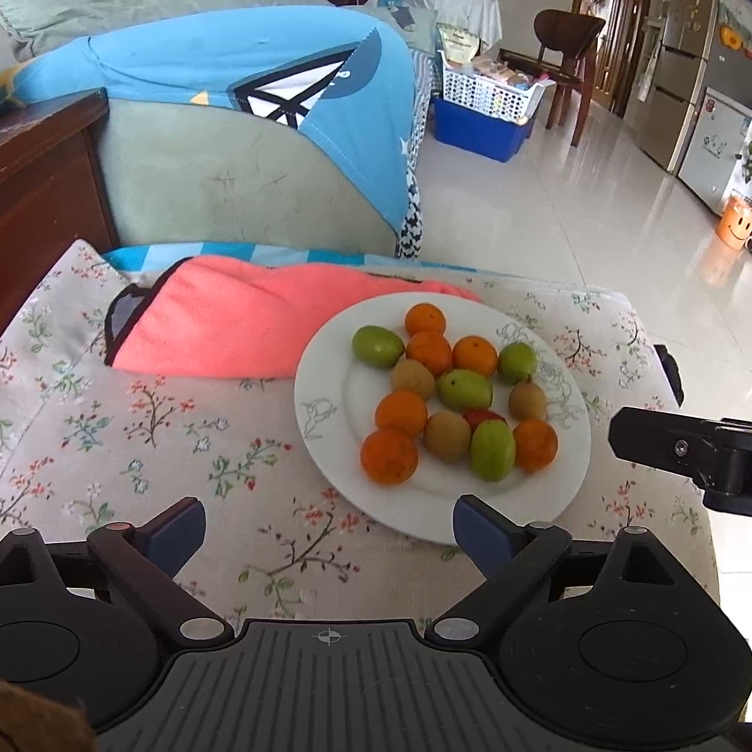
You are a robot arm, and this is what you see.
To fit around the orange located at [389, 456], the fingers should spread 3.3 cm.
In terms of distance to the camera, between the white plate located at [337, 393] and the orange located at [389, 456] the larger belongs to the white plate.
